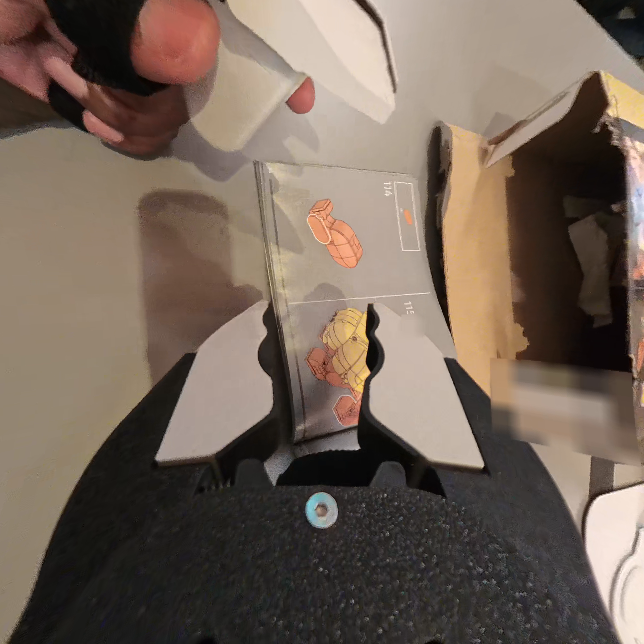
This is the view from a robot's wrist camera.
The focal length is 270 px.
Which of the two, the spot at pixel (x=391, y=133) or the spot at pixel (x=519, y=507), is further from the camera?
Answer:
The spot at pixel (x=391, y=133).
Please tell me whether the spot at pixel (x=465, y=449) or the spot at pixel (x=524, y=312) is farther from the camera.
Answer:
The spot at pixel (x=524, y=312).
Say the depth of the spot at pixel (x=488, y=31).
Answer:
0.264 m.
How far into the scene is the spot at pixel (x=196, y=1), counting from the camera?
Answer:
0.071 m.
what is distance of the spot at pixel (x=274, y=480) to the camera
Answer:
0.171 m.
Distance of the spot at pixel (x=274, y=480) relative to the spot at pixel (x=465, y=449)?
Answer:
0.143 m.
